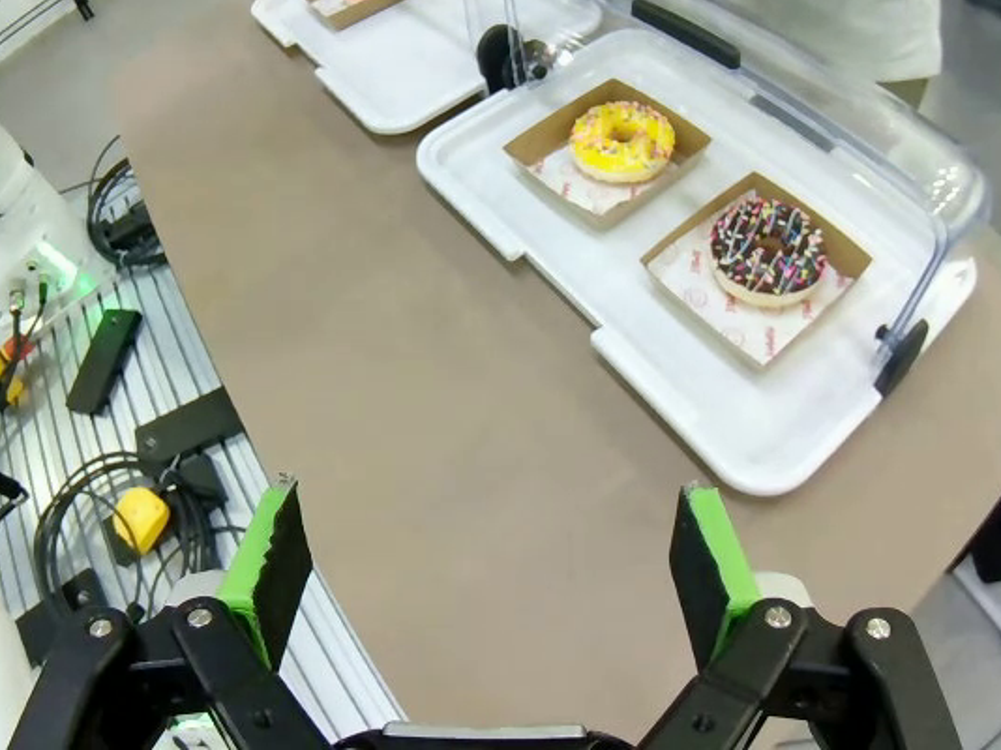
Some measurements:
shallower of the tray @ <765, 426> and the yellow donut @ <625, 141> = The tray.
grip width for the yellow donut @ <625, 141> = 92 mm.
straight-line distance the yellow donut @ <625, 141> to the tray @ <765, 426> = 292 mm.
